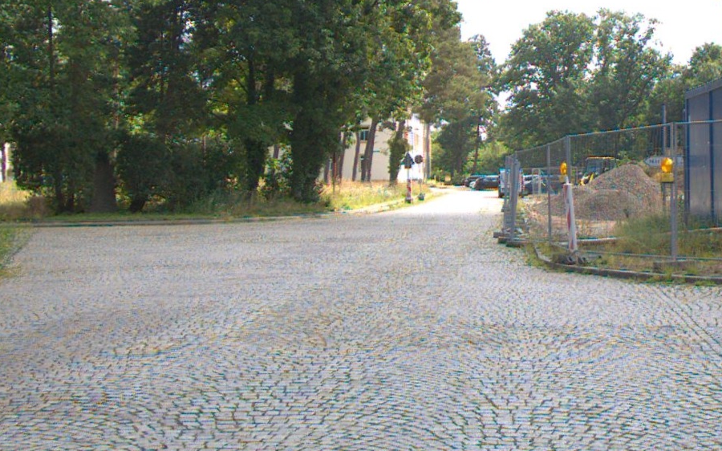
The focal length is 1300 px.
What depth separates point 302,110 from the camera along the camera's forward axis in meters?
56.3

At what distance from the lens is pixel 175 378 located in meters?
9.90

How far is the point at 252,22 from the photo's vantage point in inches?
1990

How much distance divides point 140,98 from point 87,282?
33.3 meters

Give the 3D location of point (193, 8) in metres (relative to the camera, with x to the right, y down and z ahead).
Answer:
(-6.70, -8.36, 52.96)

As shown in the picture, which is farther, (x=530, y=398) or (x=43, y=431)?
(x=530, y=398)

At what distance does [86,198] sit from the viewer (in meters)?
51.6

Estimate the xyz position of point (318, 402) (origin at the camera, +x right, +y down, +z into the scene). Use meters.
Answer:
(-0.27, 1.12, 8.77)

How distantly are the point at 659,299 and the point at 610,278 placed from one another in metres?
3.38

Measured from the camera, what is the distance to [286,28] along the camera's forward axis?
53.5 meters

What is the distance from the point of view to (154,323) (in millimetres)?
13413

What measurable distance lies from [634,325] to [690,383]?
362 cm

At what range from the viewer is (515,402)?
860 centimetres

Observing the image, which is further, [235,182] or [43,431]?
[235,182]

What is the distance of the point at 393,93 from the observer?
59724mm

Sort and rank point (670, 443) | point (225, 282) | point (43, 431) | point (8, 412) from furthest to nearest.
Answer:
1. point (225, 282)
2. point (8, 412)
3. point (43, 431)
4. point (670, 443)

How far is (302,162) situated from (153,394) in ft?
159

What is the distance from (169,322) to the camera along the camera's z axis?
44.3 feet

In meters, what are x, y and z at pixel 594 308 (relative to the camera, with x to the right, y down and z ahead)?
(2.56, 0.87, 14.14)

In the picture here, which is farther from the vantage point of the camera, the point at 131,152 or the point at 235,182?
the point at 235,182

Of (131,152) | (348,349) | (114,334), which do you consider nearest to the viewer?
(348,349)

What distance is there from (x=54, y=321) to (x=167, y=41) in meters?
39.6

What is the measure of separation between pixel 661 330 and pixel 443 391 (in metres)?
3.93
